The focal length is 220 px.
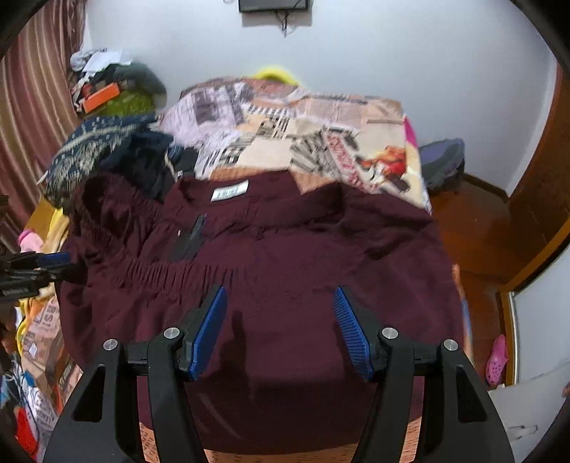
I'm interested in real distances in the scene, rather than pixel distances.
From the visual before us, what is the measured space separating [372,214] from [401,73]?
4.400 feet

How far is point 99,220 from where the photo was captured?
22.3cm

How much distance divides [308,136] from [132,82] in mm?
1478

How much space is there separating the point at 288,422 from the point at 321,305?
10.1 cm

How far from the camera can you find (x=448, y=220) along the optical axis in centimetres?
99.7

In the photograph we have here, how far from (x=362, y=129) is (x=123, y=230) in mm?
598

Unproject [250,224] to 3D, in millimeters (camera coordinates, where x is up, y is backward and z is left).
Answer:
(13, -254, 31)

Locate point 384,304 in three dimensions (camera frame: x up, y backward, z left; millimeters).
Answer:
(-60, -171, -95)

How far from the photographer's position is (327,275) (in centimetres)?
20.0

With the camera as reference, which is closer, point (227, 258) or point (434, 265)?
point (434, 265)

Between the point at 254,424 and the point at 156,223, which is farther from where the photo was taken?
the point at 156,223

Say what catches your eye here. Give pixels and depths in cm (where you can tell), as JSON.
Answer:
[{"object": "newspaper-print cover", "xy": [303, 132], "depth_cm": 52.0}, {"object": "wooden door", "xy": [542, 199]}]

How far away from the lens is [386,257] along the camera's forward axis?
0.639 feet

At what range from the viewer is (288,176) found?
26.4cm

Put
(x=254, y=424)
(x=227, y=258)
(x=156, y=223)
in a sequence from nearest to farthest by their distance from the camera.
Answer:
(x=254, y=424) < (x=227, y=258) < (x=156, y=223)

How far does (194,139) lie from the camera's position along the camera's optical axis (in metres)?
0.487

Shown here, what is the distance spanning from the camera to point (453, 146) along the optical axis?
0.894m

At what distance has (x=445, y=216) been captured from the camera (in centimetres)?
101.7
